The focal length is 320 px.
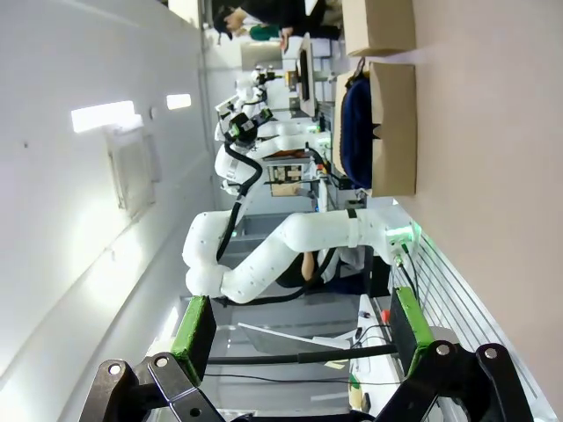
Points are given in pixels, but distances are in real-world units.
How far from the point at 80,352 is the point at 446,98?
241.2 cm

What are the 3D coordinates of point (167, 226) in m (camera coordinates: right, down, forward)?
(-1.272, 0.093, 3.407)

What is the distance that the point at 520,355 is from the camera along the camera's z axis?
0.831 feet

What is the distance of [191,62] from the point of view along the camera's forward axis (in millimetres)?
4206

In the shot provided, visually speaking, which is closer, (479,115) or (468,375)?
(468,375)

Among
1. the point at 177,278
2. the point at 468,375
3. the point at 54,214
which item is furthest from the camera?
the point at 177,278

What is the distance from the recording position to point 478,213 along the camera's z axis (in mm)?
353

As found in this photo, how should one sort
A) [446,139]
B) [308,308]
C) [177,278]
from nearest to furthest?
[446,139] → [177,278] → [308,308]

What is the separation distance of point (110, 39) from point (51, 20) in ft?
2.621

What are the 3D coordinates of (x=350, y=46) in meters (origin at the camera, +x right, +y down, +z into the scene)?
(0.139, -0.350, 0.576)

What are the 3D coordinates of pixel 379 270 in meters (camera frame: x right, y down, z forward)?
(0.772, 0.414, 2.429)

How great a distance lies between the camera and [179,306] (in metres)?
3.483

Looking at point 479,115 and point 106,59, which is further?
point 106,59

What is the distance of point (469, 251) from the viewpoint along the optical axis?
378 mm

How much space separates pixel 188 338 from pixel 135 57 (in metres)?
3.375

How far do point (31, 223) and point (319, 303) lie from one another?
398.5 centimetres

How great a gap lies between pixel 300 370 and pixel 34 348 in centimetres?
302.7

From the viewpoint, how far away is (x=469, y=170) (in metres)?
0.366

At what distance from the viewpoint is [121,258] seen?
8.071 feet

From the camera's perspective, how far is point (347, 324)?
165.90 inches

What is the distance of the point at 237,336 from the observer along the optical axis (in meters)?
4.262

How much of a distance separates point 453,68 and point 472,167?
0.464ft

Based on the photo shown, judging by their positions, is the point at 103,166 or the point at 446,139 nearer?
the point at 446,139
